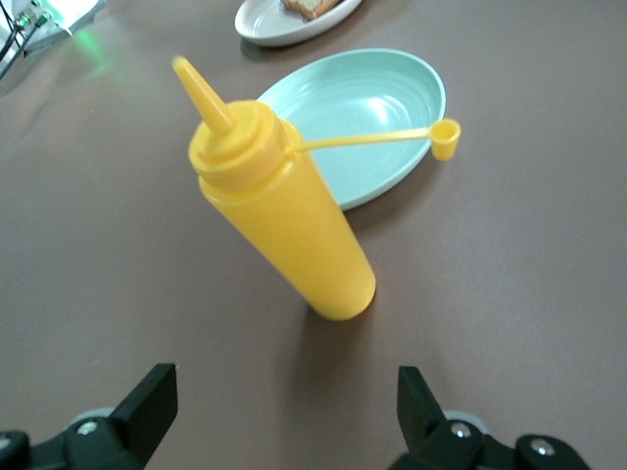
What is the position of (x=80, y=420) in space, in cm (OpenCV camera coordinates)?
(-6.7, 5.3, 10.7)

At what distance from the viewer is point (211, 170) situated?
0.138m

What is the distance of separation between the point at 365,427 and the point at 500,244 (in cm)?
14.0

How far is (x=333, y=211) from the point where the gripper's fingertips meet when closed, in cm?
7.7

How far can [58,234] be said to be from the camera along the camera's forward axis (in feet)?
1.426

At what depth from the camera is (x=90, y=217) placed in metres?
0.430

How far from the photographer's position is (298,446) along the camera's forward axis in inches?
8.60

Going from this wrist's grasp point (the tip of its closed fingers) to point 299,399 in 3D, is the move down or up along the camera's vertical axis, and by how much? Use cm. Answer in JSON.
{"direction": "down", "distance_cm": 4.1}

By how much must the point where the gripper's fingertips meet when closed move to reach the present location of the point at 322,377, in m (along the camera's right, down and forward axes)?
(0.015, 0.028, 0.072)

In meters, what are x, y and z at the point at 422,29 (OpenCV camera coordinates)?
(0.114, -0.221, 0.402)

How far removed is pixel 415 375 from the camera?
137 millimetres

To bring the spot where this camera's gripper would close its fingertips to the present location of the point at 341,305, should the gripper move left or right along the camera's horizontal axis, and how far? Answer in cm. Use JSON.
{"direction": "right", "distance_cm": 2.6}

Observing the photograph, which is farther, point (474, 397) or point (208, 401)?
point (208, 401)

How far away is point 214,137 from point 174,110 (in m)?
0.413

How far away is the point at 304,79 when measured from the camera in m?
0.391

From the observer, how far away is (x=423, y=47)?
0.384 metres

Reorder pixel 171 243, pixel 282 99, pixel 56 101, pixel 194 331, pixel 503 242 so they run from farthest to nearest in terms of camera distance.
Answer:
pixel 56 101
pixel 282 99
pixel 171 243
pixel 194 331
pixel 503 242

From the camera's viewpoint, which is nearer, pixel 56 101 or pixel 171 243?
pixel 171 243

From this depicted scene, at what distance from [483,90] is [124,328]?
365mm

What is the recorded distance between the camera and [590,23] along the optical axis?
32.0cm

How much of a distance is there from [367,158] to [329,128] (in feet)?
0.201

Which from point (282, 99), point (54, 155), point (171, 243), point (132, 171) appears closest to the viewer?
point (171, 243)

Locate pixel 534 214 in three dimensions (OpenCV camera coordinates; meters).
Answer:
(0.142, -0.014, 0.245)

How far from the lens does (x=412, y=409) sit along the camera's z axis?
0.412 ft

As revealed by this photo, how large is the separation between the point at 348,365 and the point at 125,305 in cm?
21.3

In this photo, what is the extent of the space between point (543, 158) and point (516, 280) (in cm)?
9.9

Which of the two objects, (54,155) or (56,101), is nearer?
(54,155)
